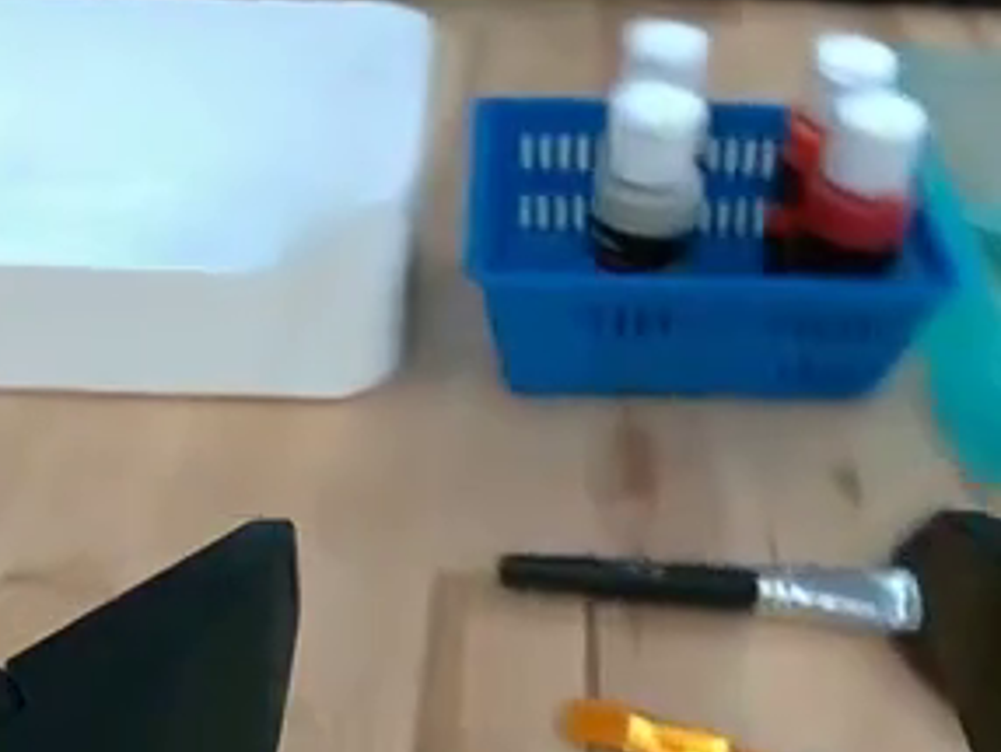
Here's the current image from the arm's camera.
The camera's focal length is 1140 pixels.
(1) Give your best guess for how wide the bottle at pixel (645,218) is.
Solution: Roughly 32 millimeters.
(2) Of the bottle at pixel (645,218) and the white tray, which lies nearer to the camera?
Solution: The bottle.
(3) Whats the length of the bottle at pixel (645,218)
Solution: Roughly 56 millimeters.
